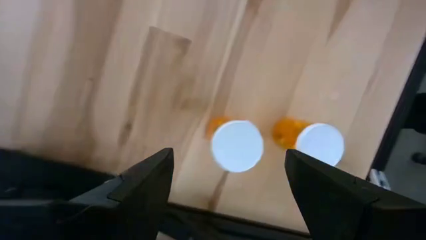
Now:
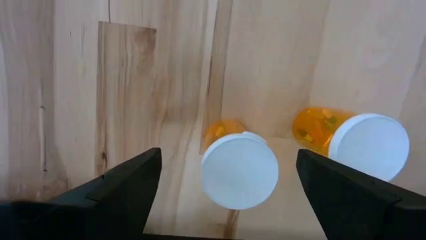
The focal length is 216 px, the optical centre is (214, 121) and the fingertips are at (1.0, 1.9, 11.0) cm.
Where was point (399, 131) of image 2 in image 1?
[338, 137]
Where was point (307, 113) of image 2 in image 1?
[285, 120]
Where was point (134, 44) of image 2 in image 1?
[172, 48]
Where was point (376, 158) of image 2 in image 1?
[322, 153]
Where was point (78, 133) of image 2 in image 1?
[113, 105]
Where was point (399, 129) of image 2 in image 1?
[338, 136]
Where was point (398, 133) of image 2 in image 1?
[336, 138]
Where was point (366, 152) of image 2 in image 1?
[317, 149]
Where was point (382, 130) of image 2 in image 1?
[326, 135]
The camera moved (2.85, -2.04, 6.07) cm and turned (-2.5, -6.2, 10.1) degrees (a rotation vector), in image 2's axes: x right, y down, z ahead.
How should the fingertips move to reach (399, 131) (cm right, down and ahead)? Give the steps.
Match in image 1: (338, 137)
Lens distortion: small
Without the rotation = (338, 137) rotated by (2.5, 6.2, -10.1) degrees = (371, 103)
Shift in x = 371 - 399 = -28 px
Pixels from centre = 371 - 214 = 157 px
Depth = (focal length * move right - pixels from centre * move ahead) / shift = (216 * 2.85 - 157 * 6.07) / (-28) = (615.6 - 952.99) / (-28) = -337.39 / (-28) = 12.0 cm
Right of the camera = (x - centre x) * depth / focal length = (399 - 214) * 12.0 / 216 = 10.3 cm
Down from the camera = (y - centre y) * depth / focal length = (131 - 121) * 12.0 / 216 = 0.6 cm
Offset = (right, down, depth) - fingertips = (10.3, 0.6, 12.0) - (1.0, 1.9, 11.0) = (9.3, -1.3, 1.0) cm
Would closing now pinch that exact spot? no
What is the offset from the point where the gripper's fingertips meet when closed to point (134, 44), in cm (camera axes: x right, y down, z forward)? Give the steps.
Match in image 1: (172, 48)
Lens distortion: small
Without the rotation = (172, 48) rotated by (2.5, 6.2, -10.1) degrees = (182, 45)
Shift in x = 182 - 134 = 48 px
Pixels from centre = 182 - 214 = -32 px
Depth = (focal length * move right - pixels from centre * move ahead) / shift = (216 * 2.85 - (-32) * 6.07) / 48 = (615.6 - (-194.24)) / 48 = 809.84 / 48 = 16.9 cm
Right of the camera = (x - centre x) * depth / focal length = (134 - 214) * 16.9 / 216 = -6.3 cm
Down from the camera = (y - centre y) * depth / focal length = (44 - 121) * 16.9 / 216 = -6.0 cm
Offset = (right, down, depth) - fingertips = (-6.3, -6.0, 16.9) - (1.0, 1.9, 11.0) = (-7.3, -7.9, 5.9) cm
Would closing now pinch that exact spot? no
